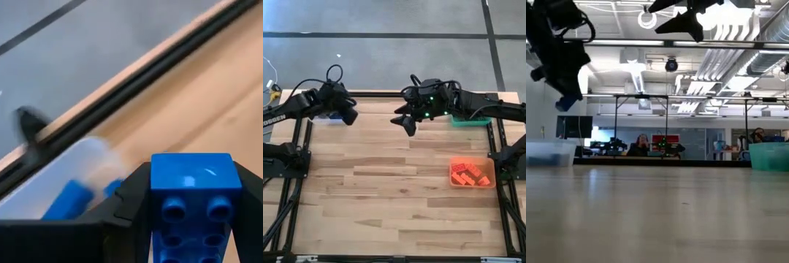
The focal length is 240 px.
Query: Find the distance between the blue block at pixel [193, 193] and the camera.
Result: Around 77 millimeters.
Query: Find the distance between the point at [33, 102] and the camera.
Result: Around 1442 millimeters.
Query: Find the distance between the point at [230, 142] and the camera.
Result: Around 265 millimeters.
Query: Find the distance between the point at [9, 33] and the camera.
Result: Around 1690 millimeters.
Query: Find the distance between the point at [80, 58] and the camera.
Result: Around 1494 millimeters.
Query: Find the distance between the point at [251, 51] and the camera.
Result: Around 303 millimeters.
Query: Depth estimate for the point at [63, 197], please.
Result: Around 263 millimeters.
